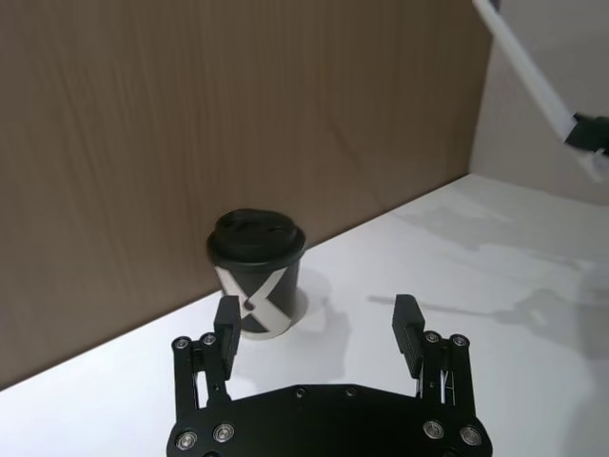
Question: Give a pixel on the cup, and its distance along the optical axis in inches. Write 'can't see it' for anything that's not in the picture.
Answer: x=258, y=276, 13 inches

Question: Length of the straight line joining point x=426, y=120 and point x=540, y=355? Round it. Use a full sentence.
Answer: Taking depth into account, point x=426, y=120 and point x=540, y=355 are 14 inches apart.

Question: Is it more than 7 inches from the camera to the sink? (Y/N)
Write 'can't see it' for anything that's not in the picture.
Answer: can't see it

